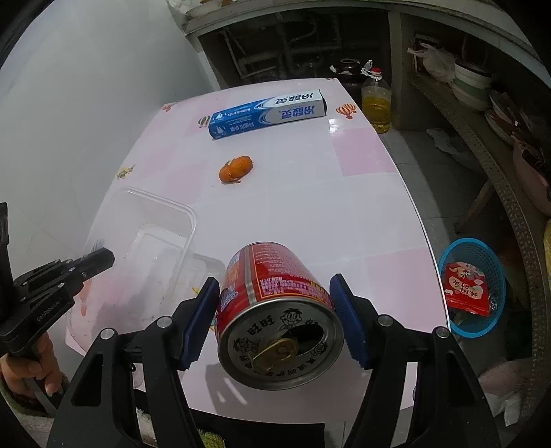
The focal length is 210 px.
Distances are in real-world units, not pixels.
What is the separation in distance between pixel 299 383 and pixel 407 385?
11.2 cm

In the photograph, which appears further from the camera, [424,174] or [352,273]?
[424,174]

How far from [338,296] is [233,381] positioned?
5.26 inches

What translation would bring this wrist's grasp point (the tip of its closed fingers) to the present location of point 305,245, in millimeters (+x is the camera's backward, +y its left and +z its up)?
(-75, -30, 19)

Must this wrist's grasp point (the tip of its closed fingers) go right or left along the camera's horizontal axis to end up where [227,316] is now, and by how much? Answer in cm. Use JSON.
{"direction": "left", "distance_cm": 2.1}

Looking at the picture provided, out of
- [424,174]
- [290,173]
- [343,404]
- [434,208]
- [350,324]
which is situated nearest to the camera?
[350,324]

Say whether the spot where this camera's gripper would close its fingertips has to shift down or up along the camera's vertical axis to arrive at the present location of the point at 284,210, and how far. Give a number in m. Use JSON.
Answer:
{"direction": "up", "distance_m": 0.056}

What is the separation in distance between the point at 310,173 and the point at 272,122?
14.0cm

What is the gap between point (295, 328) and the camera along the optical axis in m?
0.086

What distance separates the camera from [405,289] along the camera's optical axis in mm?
156

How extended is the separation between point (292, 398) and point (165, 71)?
1.027 meters

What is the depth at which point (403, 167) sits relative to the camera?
2.578ft

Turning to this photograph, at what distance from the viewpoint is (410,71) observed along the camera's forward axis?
0.594 m

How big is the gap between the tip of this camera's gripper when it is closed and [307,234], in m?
0.093

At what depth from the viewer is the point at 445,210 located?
63.0 centimetres

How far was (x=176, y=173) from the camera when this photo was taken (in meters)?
0.330

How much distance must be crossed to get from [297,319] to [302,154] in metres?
0.235

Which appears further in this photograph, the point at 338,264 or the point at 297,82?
the point at 297,82

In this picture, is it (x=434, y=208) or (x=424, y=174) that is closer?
(x=434, y=208)

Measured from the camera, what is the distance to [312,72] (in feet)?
3.743

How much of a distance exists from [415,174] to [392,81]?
19.71 inches

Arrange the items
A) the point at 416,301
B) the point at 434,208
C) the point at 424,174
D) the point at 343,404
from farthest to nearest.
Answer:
the point at 424,174, the point at 434,208, the point at 416,301, the point at 343,404

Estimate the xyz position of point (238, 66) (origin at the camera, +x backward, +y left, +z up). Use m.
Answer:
(-1.211, 0.255, 1.183)

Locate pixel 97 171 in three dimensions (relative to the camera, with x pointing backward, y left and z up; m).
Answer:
(-0.389, 0.450, 0.144)

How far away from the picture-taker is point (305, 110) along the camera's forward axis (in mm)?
302

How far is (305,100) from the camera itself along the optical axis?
289mm

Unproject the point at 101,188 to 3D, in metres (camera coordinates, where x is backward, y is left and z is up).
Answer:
(-0.401, 0.434, 0.099)
